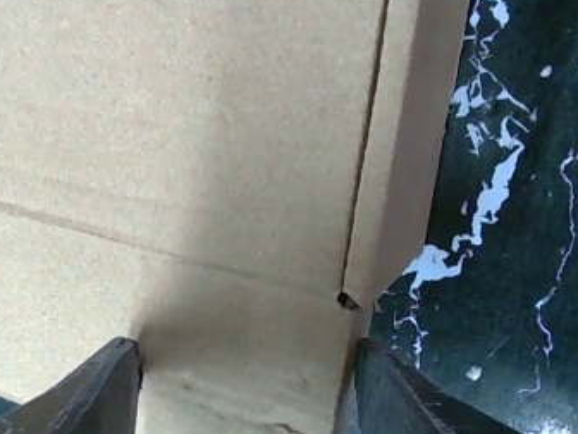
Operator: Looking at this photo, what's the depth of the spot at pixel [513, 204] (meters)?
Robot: It's about 0.16 meters away.
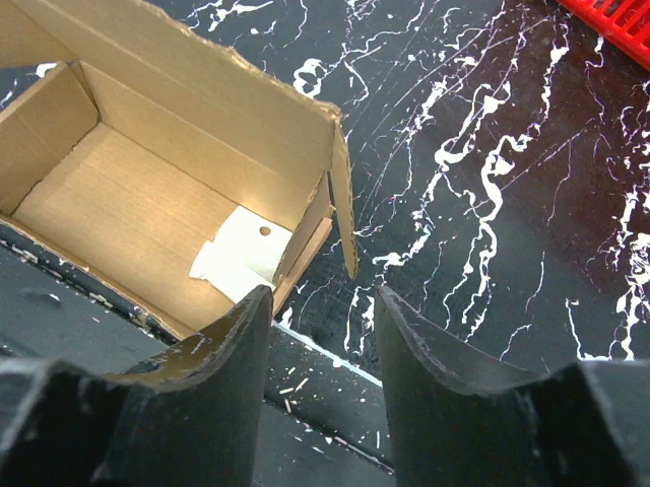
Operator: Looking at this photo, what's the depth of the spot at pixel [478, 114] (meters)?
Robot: It's about 0.34 meters away.
